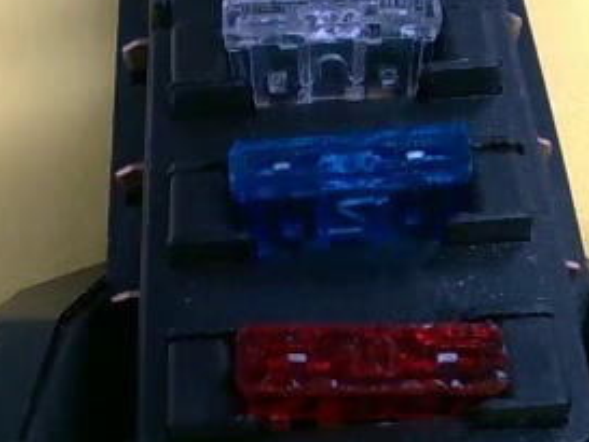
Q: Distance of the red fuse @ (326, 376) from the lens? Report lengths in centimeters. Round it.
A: 7
